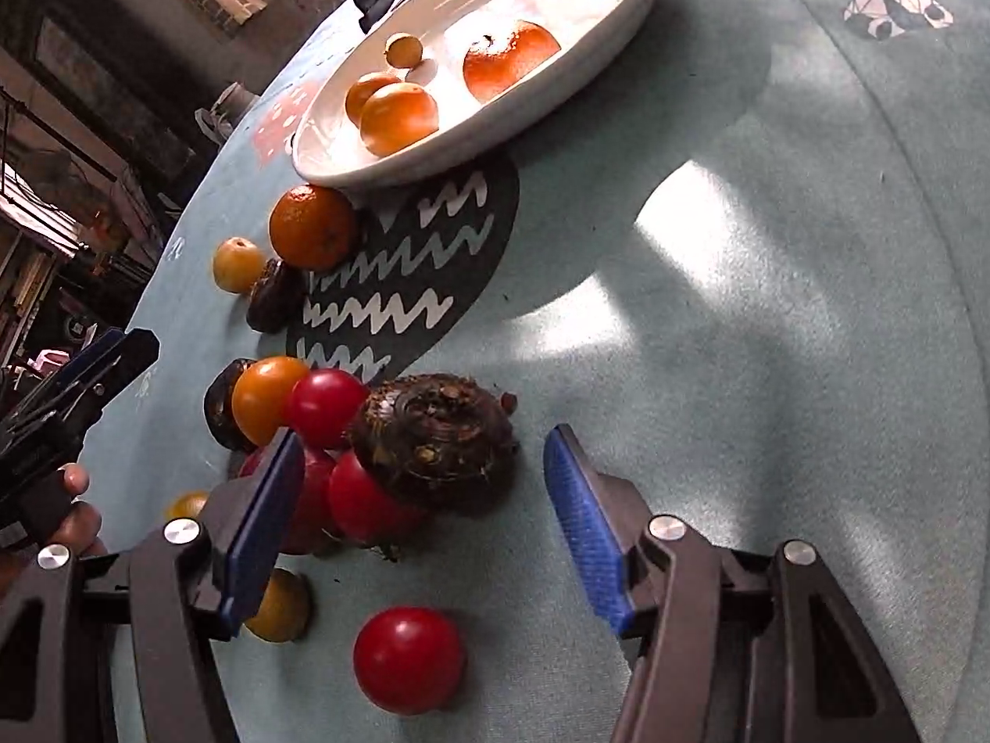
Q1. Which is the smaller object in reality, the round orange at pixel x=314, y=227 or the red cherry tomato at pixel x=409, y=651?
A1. red cherry tomato

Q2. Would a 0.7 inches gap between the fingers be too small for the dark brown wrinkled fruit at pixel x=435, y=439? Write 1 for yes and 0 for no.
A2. 1

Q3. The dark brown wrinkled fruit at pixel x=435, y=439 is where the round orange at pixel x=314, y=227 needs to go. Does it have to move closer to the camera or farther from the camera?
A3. closer

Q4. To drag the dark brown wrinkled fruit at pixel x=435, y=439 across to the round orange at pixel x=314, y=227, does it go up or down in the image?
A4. up

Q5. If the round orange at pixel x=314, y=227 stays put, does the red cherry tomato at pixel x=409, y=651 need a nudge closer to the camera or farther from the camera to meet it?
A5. farther

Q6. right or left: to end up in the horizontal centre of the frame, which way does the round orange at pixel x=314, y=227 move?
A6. right

